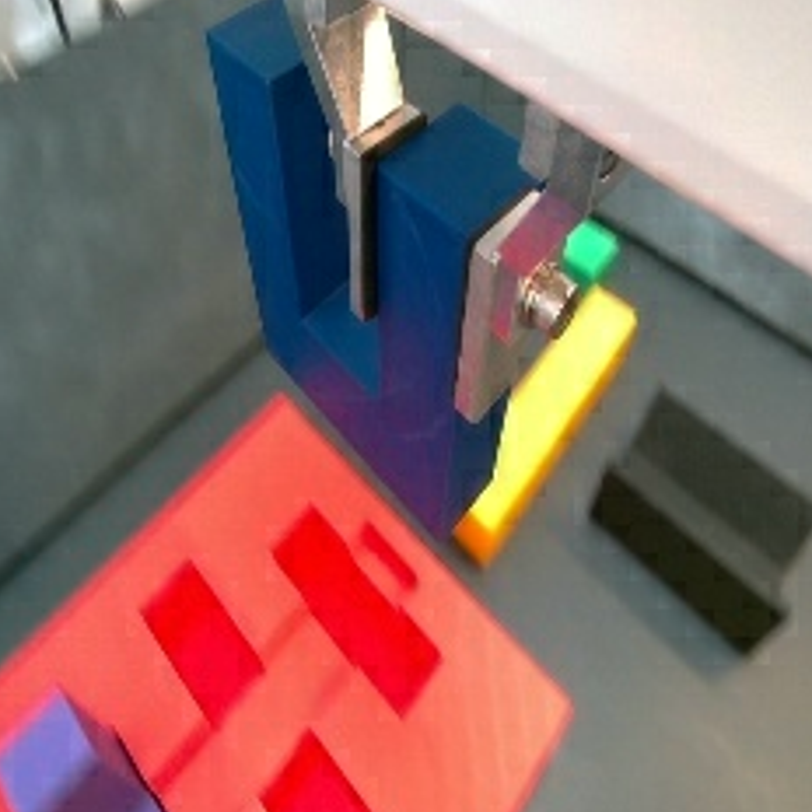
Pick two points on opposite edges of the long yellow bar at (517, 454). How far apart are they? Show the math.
Actual size: about 20.2 cm
Edges: (460, 541), (618, 302)
Apparent size = sqrt((618 - 460)^2 + (541 - 302)^2) = 287 px
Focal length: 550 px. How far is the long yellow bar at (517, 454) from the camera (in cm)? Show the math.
Distance from the camera = focal length * actual size / apparent size = 550 * 20.2 / 287 = 38.7 cm
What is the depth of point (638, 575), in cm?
37.3
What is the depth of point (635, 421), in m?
0.434
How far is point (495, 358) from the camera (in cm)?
14.4
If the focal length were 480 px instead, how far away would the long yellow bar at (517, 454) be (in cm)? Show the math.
Distance from the camera = focal length * actual size / apparent size = 480 * 20.2 / 287 = 33.8 cm
